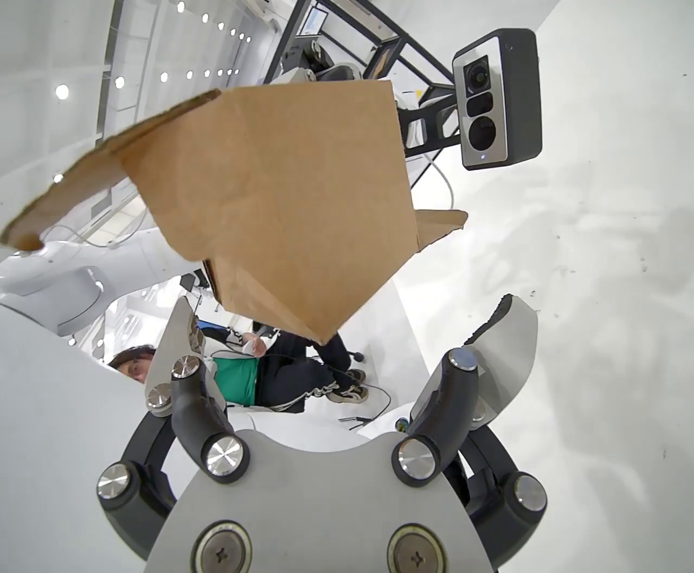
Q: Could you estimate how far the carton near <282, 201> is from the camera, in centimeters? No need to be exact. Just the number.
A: 8
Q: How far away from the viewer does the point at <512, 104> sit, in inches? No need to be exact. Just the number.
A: 5
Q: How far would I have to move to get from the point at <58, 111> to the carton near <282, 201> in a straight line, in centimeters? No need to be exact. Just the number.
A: 470
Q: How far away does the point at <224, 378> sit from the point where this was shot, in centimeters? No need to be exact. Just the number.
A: 127
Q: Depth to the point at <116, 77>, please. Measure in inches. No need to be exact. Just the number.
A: 132
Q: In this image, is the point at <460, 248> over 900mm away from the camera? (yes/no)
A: no
